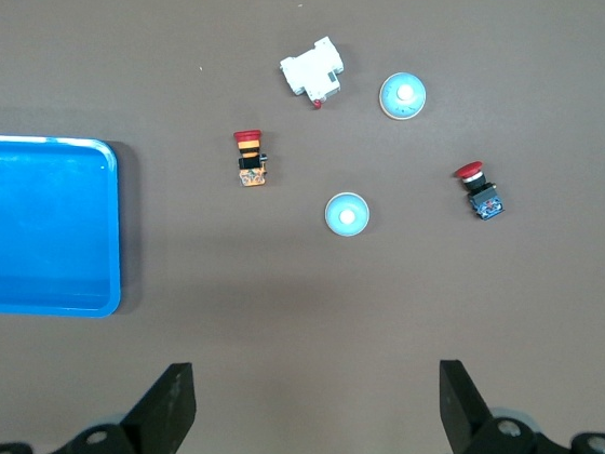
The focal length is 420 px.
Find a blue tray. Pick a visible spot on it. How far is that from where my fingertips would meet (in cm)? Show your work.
Where the fingertips would meet: at (316, 369), depth ≈ 16.4 cm
Blue tray: at (56, 183), depth ≈ 62.1 cm
Forward = object depth - fingertip depth = 62.1 - 16.4 = 45.7 cm
Right of the fingertips ≈ -41.9 cm
Down from the fingertips ≈ -11.0 cm
Straight-line distance = √(forward² + right² + down²) = √(45.7² + (-41.9)² + (-11.0)²) = 63.0 cm
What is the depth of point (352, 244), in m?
0.623
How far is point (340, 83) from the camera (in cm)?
59.4
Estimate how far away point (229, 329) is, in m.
0.645
